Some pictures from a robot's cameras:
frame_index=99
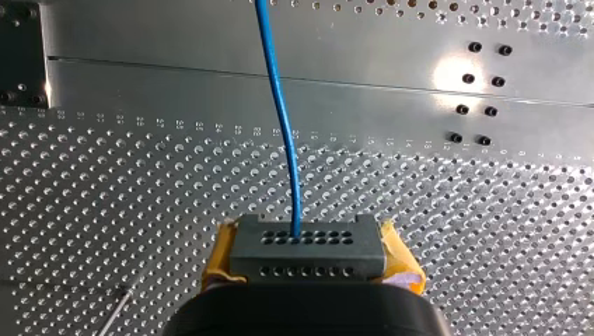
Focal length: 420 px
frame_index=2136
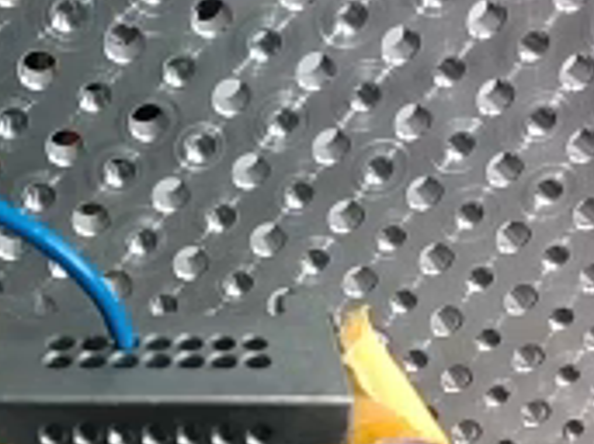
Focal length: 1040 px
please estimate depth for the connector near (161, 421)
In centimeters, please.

10.9 cm

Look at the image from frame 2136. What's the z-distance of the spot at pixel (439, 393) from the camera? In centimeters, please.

29.8 cm

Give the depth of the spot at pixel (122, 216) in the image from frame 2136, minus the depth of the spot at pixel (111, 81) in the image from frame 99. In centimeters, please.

-17.3 cm

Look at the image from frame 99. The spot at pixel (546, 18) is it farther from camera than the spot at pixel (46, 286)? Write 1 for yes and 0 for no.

0

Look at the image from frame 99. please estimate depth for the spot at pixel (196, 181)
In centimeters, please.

45.4 cm

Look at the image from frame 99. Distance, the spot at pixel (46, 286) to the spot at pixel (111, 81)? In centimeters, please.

25.6 cm

